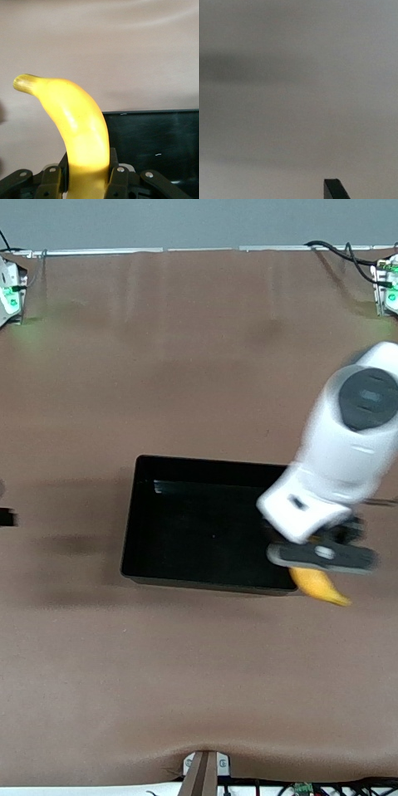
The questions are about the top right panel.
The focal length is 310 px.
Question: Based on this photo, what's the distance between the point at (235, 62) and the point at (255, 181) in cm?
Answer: I get 17.7 centimeters.

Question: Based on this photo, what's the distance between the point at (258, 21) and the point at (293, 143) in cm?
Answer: I get 15.9 centimeters.

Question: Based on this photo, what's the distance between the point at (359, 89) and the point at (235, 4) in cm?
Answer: I get 16.7 centimeters.

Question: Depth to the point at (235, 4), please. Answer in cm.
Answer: Estimated at 32.6 centimeters.

